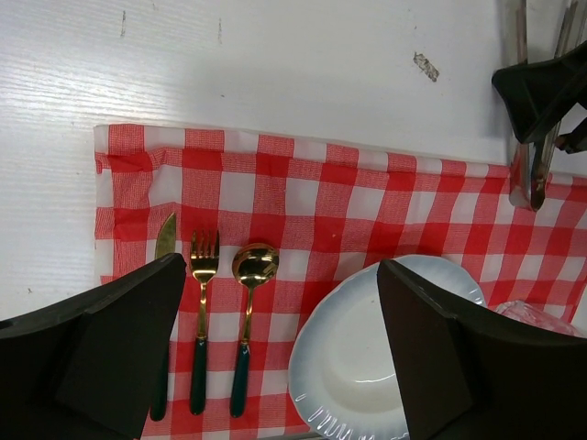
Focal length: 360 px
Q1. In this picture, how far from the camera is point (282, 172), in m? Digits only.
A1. 0.291

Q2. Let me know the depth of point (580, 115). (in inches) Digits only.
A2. 13.9

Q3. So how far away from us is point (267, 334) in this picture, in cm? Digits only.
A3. 33.7

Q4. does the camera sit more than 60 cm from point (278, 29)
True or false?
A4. False

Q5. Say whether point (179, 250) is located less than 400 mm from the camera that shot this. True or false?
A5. True

